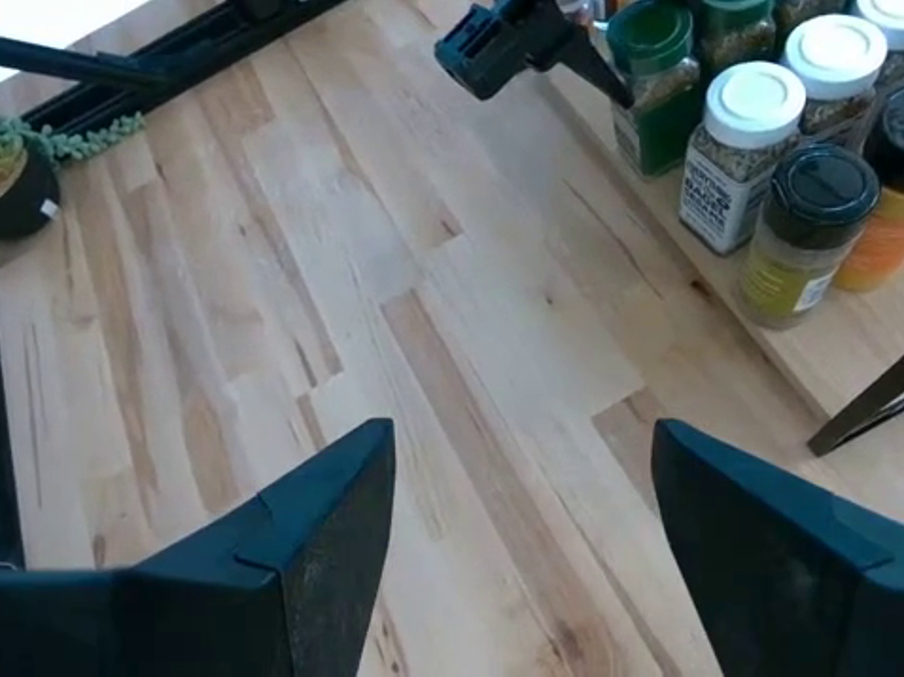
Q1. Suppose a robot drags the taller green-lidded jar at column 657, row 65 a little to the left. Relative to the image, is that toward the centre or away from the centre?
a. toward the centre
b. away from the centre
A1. a. toward the centre

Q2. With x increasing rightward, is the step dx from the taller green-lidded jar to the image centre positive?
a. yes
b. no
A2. b. no

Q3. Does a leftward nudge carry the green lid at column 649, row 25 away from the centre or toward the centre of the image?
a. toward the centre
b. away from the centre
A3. a. toward the centre

